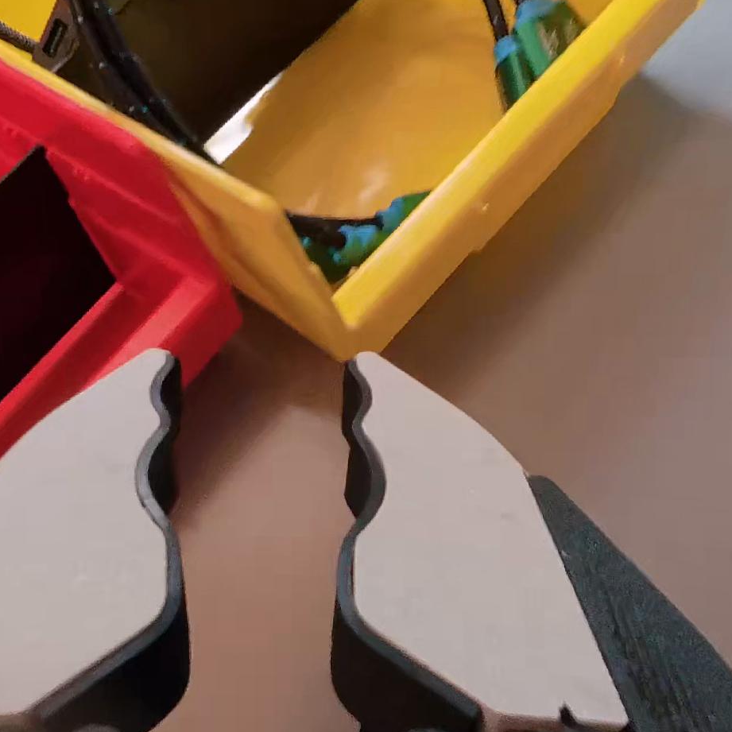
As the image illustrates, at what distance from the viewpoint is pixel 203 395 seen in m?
0.255

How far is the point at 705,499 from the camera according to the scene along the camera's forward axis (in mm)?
217

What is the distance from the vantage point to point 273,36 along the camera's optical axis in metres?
0.309

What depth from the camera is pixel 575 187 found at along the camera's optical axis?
28.1cm

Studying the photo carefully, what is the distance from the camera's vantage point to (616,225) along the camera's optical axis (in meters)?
0.270

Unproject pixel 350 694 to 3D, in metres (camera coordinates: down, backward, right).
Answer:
(0.039, -0.074, -0.003)

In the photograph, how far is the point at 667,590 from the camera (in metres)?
0.205

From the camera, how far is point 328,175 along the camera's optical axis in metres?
0.300

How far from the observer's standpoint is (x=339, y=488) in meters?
0.230

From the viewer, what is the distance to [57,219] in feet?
0.777
